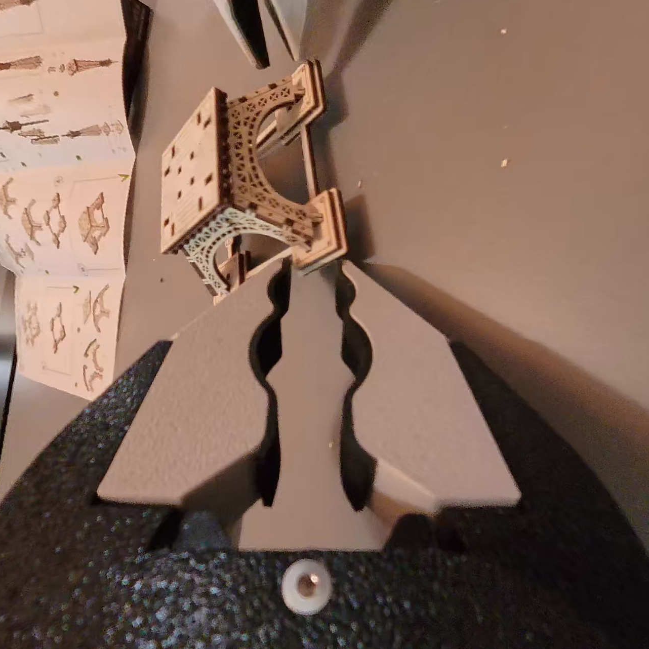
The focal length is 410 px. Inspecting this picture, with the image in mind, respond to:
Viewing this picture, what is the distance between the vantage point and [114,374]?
0.889 feet

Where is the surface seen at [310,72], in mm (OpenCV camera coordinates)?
(-6, -98, 152)

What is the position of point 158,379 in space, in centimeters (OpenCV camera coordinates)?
(-3.5, 1.1, 8.5)

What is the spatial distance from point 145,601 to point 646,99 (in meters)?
0.14

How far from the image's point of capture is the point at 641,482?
96 mm

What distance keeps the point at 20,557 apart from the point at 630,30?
6.46 inches

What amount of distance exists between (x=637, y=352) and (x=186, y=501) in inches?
4.00

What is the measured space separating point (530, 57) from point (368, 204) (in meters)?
0.06

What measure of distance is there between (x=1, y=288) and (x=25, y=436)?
0.24 meters

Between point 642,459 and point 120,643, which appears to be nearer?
point 120,643

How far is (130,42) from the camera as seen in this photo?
281 millimetres

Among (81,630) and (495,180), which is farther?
(495,180)

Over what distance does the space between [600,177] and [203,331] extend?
10.6 cm

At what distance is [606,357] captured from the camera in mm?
101

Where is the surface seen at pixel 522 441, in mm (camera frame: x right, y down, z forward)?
(35, 20, 76)

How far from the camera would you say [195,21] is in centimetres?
24.0

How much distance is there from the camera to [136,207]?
10.76 inches

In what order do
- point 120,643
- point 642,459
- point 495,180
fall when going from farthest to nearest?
point 495,180, point 642,459, point 120,643

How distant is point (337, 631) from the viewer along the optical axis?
0.158ft

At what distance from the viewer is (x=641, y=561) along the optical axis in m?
0.06

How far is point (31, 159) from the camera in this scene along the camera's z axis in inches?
11.68

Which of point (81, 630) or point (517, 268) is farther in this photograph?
point (517, 268)

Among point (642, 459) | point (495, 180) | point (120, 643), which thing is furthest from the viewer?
point (495, 180)
